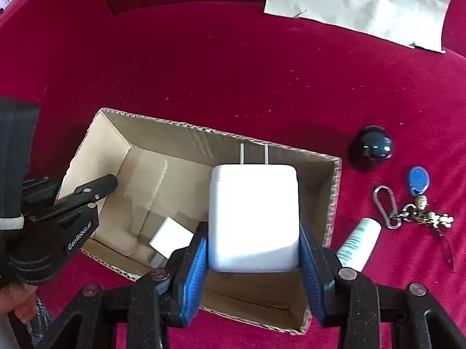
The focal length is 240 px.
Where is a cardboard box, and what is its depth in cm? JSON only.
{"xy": [163, 163], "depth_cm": 22.8}
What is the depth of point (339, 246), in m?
0.19
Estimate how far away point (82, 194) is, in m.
0.16
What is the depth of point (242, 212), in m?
0.10
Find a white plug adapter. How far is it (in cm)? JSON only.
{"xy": [253, 206], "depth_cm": 10.4}
